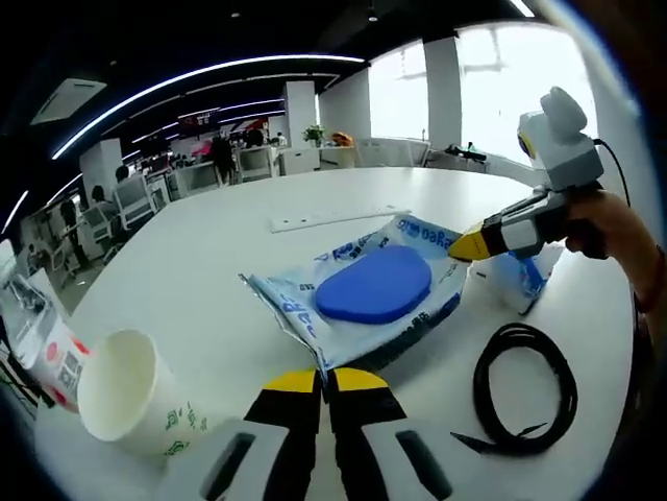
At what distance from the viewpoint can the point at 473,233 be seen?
15.5 cm

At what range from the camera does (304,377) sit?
9.2 centimetres

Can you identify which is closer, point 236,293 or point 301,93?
point 236,293

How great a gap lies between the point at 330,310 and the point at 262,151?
2901 mm

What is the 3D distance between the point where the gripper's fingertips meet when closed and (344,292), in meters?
0.051

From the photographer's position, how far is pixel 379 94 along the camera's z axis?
3.127m

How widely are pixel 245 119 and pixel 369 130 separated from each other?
3.052m

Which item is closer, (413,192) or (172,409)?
(172,409)

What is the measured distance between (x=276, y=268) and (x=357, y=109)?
488.3 cm

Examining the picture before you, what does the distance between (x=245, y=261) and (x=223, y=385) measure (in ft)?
0.644

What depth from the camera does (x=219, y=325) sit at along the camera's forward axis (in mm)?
204

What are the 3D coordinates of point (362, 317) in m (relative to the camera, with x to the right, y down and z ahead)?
(0.020, 0.036, 0.146)

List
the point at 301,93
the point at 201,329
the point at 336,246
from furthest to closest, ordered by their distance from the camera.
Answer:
the point at 301,93 > the point at 336,246 > the point at 201,329

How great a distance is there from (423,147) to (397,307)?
2.672 metres

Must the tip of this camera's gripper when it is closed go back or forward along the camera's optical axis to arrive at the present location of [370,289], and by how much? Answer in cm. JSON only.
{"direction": "forward", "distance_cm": 4.1}

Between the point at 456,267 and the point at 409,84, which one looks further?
the point at 409,84

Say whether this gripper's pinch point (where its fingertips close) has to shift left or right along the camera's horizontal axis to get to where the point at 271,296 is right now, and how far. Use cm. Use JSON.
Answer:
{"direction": "left", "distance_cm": 3.7}

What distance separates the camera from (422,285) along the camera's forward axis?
0.161 m

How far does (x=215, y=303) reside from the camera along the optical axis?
0.763 feet

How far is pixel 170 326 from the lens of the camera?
197mm

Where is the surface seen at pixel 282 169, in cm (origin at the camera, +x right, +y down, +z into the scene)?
(-69.7, -133.8, 287.7)

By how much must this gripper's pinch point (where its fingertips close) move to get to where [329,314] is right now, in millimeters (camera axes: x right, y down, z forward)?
(1, -15, 26)

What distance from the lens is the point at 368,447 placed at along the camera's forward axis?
48 millimetres

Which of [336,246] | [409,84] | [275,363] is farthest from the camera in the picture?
[409,84]

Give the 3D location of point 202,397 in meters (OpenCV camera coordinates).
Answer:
(-0.106, 0.109, 0.133)

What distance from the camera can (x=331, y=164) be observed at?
3.080 metres

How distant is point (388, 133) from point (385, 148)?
8.340 ft
